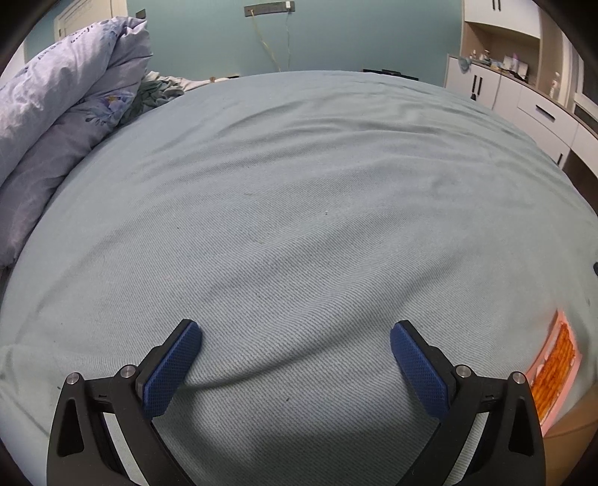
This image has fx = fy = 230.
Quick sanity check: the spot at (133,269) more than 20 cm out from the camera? No
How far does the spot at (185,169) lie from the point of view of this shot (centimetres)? 20.2 cm
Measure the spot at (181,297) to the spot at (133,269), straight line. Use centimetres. 5.0 cm
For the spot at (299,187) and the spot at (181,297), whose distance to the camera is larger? The spot at (299,187)
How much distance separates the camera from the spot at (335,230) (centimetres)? 14.2 cm
